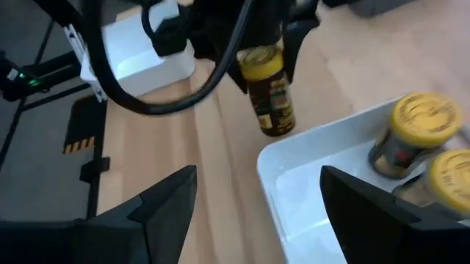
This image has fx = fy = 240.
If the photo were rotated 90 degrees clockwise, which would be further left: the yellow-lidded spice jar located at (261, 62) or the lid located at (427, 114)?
the lid

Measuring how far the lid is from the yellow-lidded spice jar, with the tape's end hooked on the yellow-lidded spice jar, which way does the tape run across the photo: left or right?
right

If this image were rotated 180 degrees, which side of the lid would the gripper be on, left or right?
right

